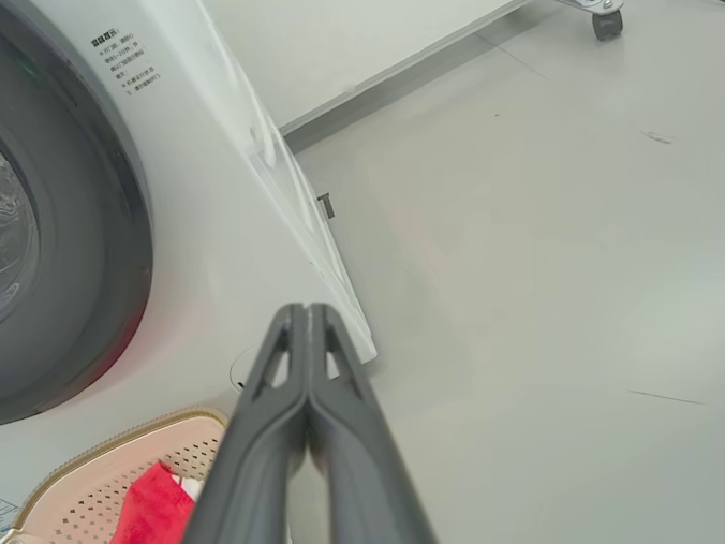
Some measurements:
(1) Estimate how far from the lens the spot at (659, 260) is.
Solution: 61.3 centimetres
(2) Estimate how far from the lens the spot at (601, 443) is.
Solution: 49.0 centimetres
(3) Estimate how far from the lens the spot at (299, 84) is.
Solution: 104.1 centimetres
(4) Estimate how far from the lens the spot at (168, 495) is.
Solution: 51.0 centimetres
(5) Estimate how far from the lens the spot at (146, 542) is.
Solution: 45.7 centimetres
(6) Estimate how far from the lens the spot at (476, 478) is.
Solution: 51.0 centimetres
